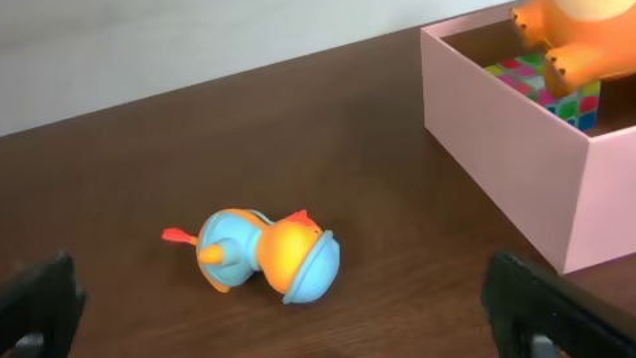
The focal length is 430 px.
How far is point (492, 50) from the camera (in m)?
0.371
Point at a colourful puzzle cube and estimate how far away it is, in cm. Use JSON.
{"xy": [517, 71], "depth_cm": 35.8}
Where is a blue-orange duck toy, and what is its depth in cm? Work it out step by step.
Pixel: (246, 244)
Endpoints: (197, 255), (338, 258)
Apparent size = sqrt((338 - 197)**2 + (258 - 255)**2) = 141 px
Real size ~ 9.3 cm
Depth = focal length * real size / apparent size = 430 * 9.3 / 141 = 28.4 cm
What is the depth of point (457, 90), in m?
0.322
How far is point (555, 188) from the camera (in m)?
0.233
